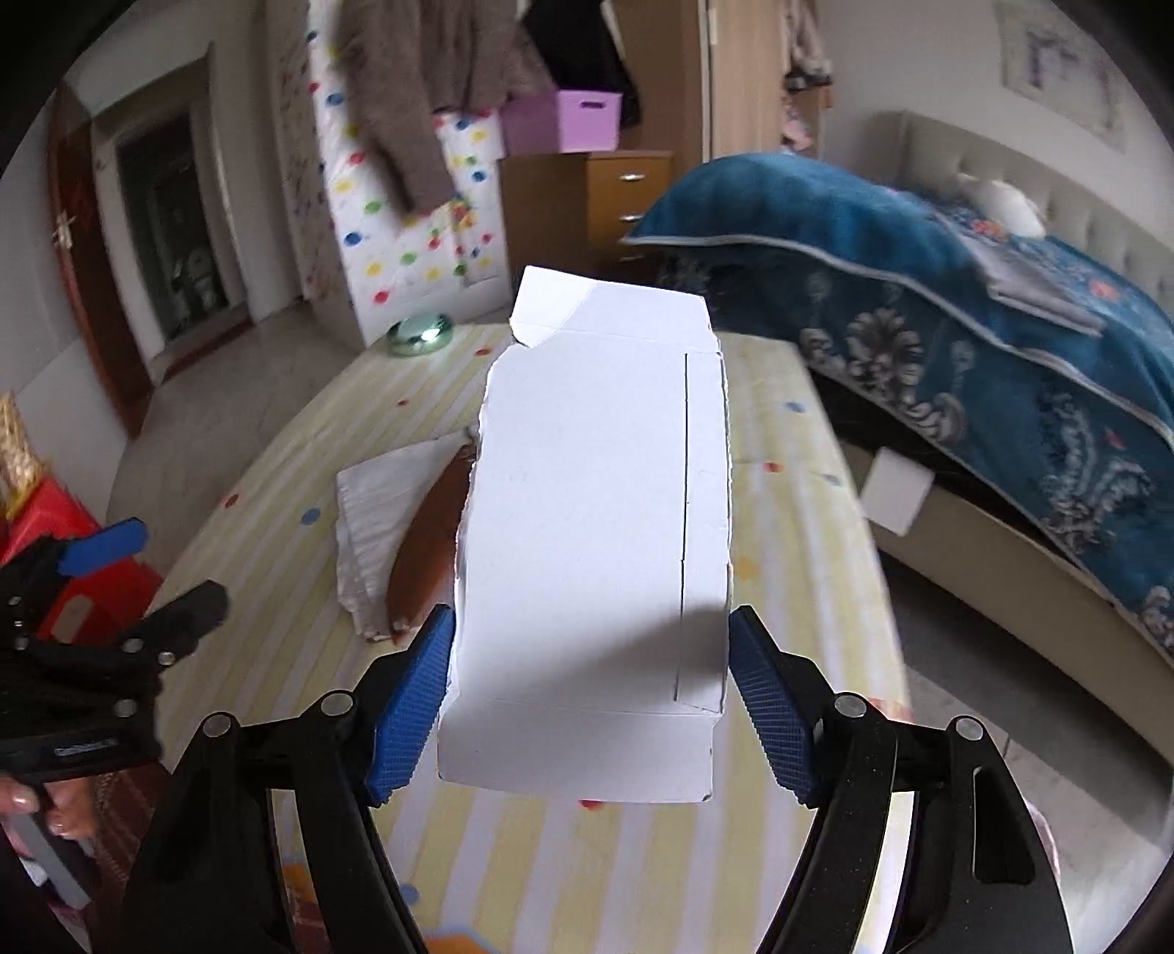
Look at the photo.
Operator: How wide should I open the fingers to get around the white cardboard box at (593, 544)?
Robot: 0.069 m
Operator: I'm trying to figure out if the yellow striped cloth or the blue cover at (797, 249) is closer to the camera. Which?
Robot: The yellow striped cloth
